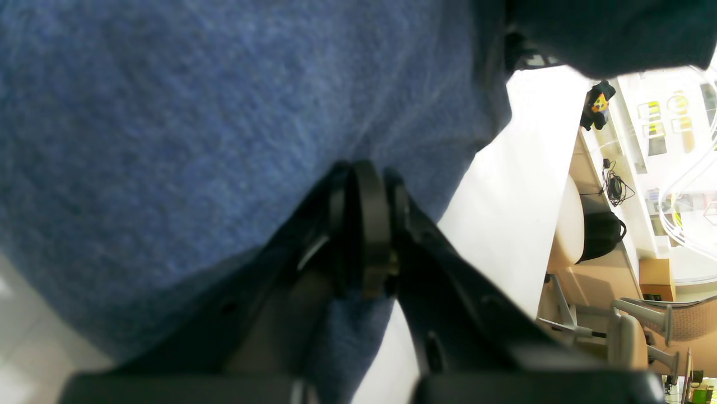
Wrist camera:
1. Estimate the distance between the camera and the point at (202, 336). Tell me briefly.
Looks like 5.6cm.
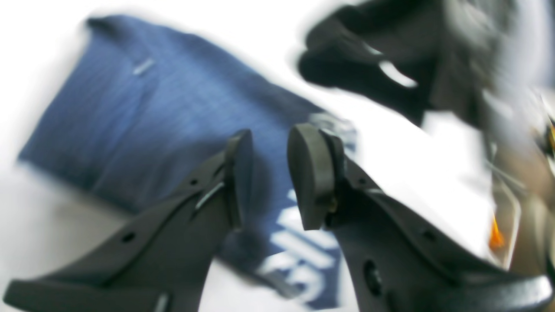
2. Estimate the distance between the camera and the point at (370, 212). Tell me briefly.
Looks like 7.3cm.
